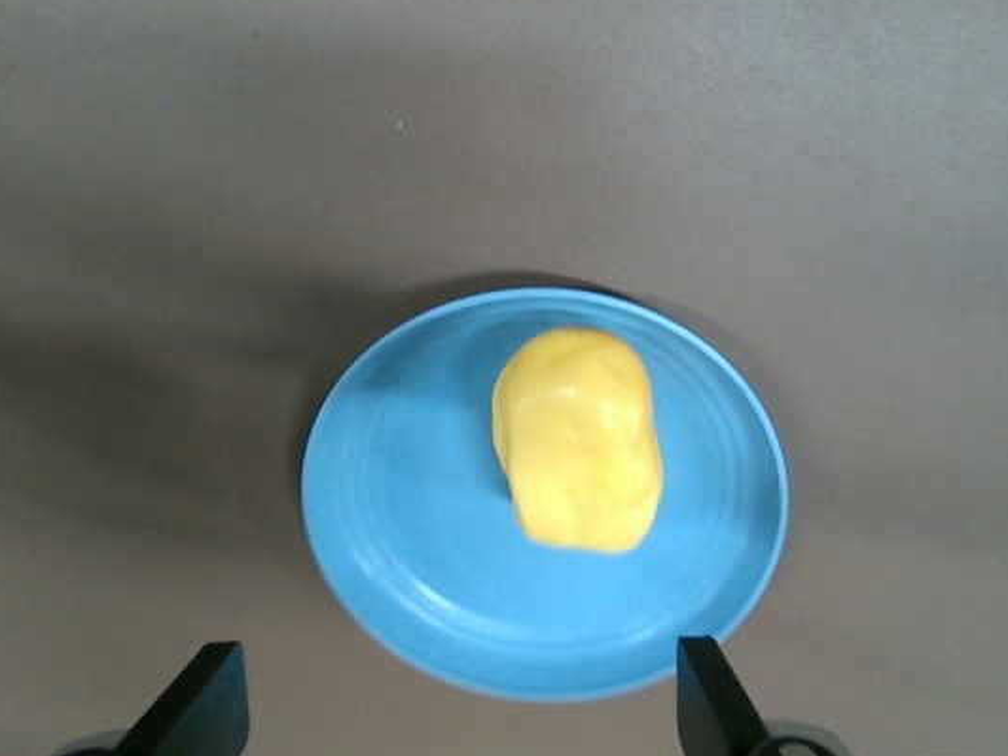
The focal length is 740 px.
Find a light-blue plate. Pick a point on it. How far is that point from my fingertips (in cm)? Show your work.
Where the fingertips would meet: at (462, 652), depth ≈ 16.4 cm
Light-blue plate: at (423, 552), depth ≈ 33.0 cm
Ahead = object depth − fingertip depth = 33.0 − 16.4 = 16.6 cm
Right of the fingertips ≈ -2.8 cm
Down from the fingertips ≈ 1.5 cm
Straight-line distance = √(ahead² + right² + down²) = √(16.6² + (-2.8)² + 1.5²) = 16.9 cm
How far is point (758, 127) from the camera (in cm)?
25.3
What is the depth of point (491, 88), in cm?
25.5
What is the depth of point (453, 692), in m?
0.372
